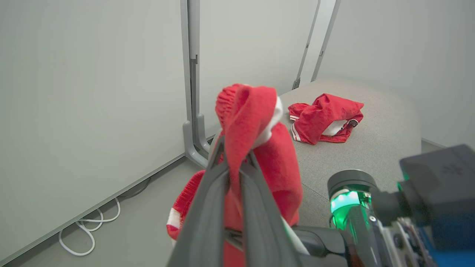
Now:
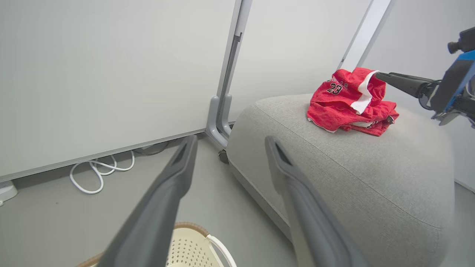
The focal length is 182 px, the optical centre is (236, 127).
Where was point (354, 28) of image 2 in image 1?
[311, 13]
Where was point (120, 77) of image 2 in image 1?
[79, 139]
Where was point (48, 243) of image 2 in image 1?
out of view
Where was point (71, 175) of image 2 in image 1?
[60, 239]
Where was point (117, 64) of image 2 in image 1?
[72, 129]
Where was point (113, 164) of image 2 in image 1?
[100, 216]
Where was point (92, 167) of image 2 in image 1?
[80, 225]
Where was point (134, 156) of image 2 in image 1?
[119, 202]
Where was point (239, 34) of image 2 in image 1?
[194, 56]
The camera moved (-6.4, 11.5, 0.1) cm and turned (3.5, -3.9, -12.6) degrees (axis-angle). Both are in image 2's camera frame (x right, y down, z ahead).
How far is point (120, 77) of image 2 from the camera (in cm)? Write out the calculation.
Same point in image 1: (79, 139)
Lens distortion: small
With the camera's turn undone = (79, 139) rotated by (-3.5, 3.9, 12.6) degrees = (99, 118)
Shift in y = 118 − 77 = 41 px
Pixels from centre = 118 − 127 = -9 px
Depth = (focal length × move down − pixels from centre × move ahead) / shift = (182 × 11.5 − (-9) × 0.1) / 41 = (2093 − (-0.9)) / 41 = 2093.9 / 41 = 51.1 cm
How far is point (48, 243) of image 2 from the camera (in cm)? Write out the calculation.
Same point in image 1: out of view, so can't triangulate
Depth ≈ 40.7 cm
